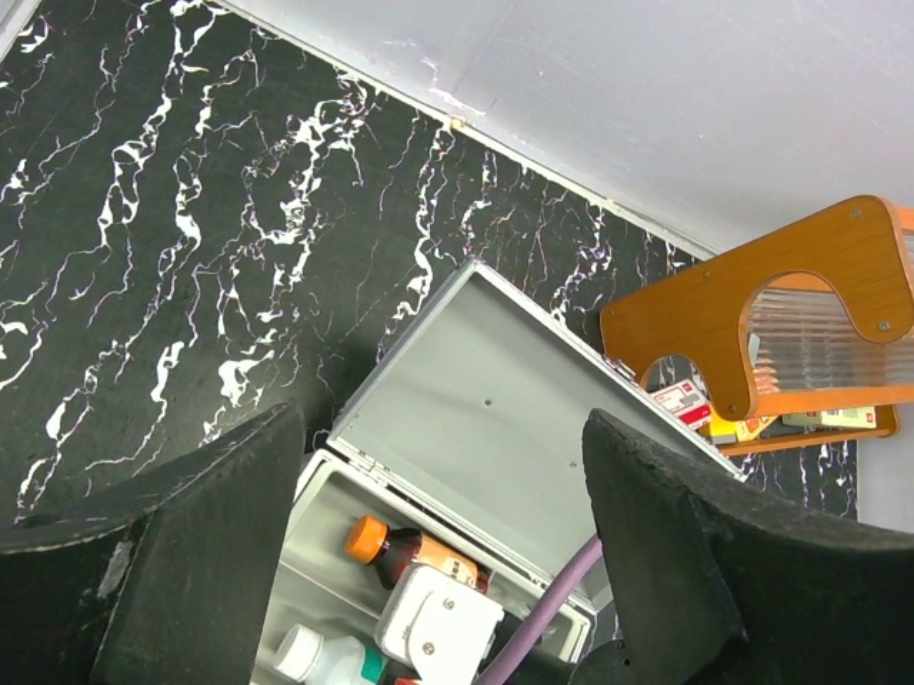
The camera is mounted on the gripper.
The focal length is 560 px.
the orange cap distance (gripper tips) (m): 0.257
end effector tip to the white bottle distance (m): 0.275
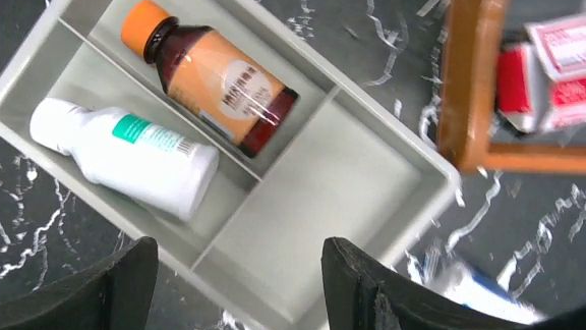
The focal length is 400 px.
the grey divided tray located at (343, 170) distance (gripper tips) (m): 0.123
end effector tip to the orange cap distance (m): 0.137
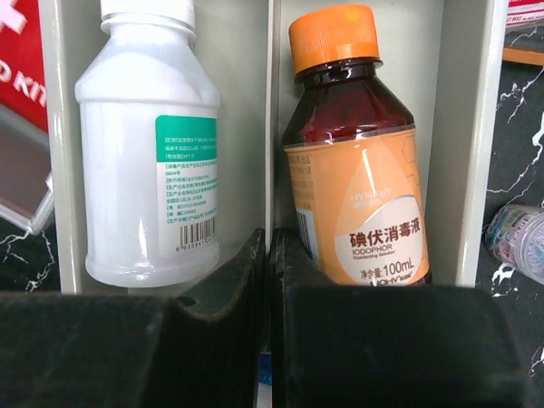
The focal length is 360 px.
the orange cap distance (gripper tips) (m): 0.081
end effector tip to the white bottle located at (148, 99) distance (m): 0.073
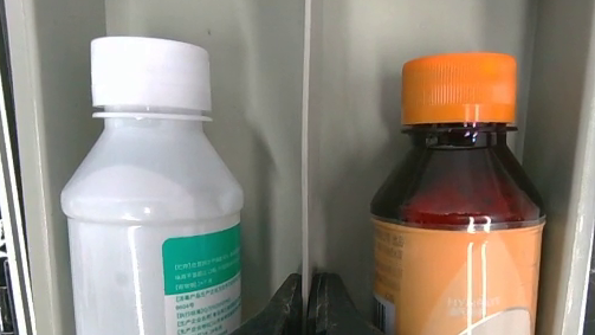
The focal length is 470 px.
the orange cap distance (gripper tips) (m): 0.073
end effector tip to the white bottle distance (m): 0.058
